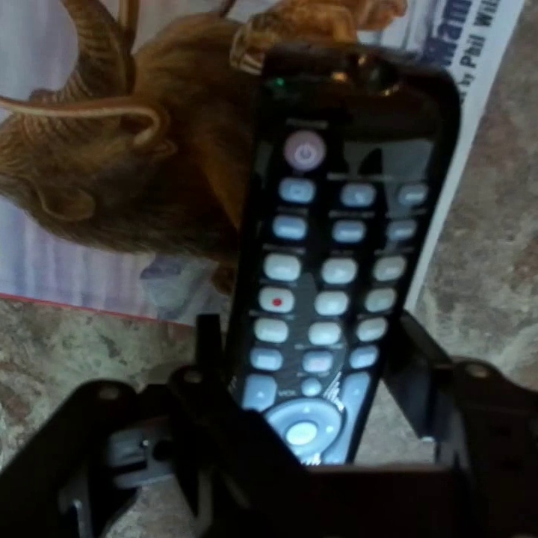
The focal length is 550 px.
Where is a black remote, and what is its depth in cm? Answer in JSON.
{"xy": [359, 107], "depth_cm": 12.6}
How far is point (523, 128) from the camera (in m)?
0.187
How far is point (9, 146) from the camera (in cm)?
17.7
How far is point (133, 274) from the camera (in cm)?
19.4
